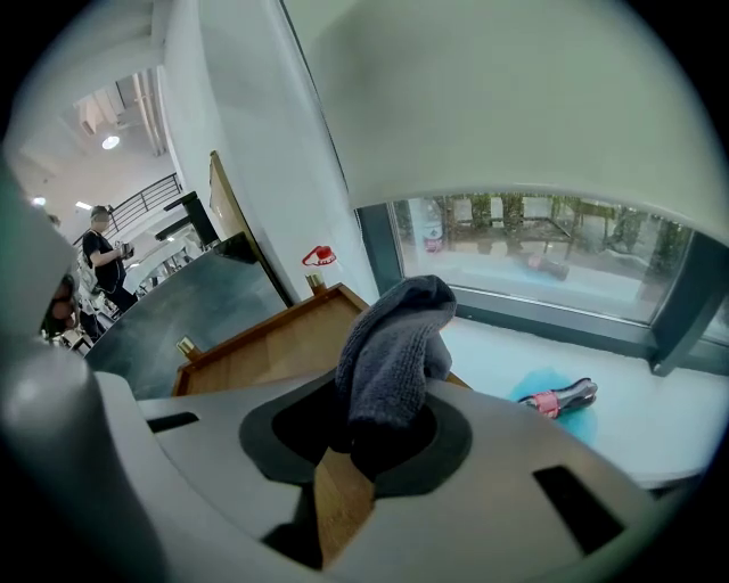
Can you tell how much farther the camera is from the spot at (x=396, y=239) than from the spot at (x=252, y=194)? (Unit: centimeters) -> 30.6
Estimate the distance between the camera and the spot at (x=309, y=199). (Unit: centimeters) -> 34.9
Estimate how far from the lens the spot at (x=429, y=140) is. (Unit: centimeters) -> 21.6
